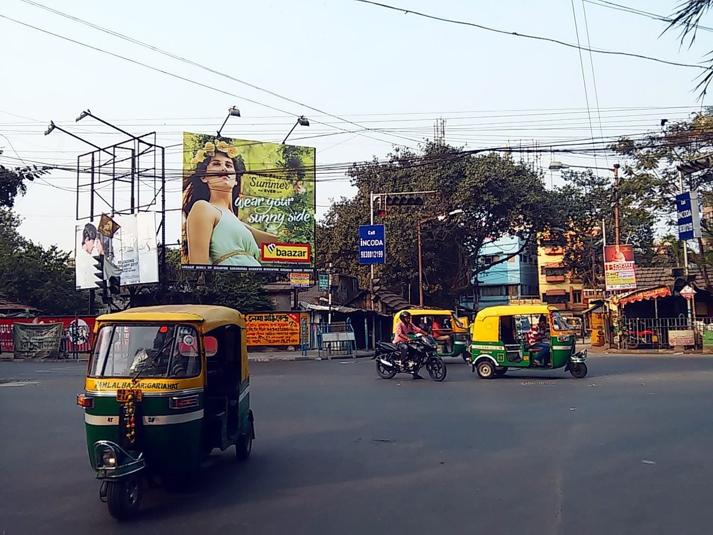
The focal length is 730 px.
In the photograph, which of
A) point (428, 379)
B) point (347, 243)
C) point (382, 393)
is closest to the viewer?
point (382, 393)

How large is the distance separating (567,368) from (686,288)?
1325 centimetres

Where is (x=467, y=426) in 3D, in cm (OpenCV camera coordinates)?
(169, 242, 1116)

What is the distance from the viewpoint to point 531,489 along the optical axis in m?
7.14

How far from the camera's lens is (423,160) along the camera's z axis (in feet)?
136

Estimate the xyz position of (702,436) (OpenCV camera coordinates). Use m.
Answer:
(4.73, 2.30, 10.01)

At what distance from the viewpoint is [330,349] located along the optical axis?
3047 centimetres

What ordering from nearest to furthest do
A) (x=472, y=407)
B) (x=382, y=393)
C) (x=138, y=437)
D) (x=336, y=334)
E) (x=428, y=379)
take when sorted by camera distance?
(x=138, y=437) → (x=472, y=407) → (x=382, y=393) → (x=428, y=379) → (x=336, y=334)

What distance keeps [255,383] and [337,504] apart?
12.1m

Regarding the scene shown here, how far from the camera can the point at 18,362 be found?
29.7m

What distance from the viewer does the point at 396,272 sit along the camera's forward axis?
145ft

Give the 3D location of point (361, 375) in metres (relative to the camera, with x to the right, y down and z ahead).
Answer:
(0.15, 3.07, 20.70)

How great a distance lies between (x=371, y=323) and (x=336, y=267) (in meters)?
8.23

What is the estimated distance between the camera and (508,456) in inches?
347

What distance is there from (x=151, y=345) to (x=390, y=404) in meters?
7.55

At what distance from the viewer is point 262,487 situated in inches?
293

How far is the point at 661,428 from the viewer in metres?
10.7

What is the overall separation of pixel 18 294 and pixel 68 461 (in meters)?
35.8

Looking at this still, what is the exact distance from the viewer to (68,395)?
1673 cm

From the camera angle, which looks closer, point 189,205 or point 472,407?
point 472,407

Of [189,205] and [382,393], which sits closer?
[382,393]

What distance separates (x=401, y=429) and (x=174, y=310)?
4601mm
